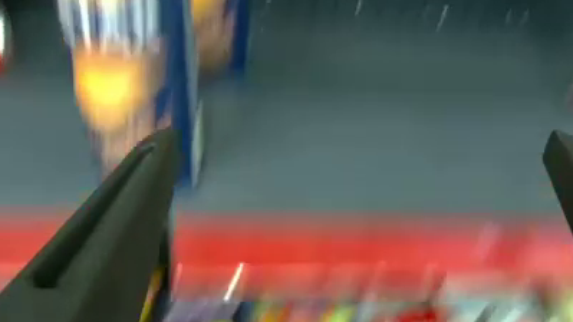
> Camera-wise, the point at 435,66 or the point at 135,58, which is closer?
The point at 135,58
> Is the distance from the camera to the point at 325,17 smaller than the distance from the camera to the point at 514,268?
No
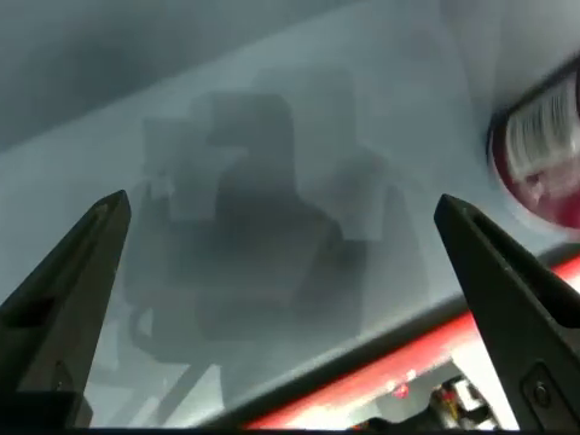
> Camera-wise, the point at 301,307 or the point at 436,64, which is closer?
The point at 301,307
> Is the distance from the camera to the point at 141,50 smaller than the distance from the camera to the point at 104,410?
No
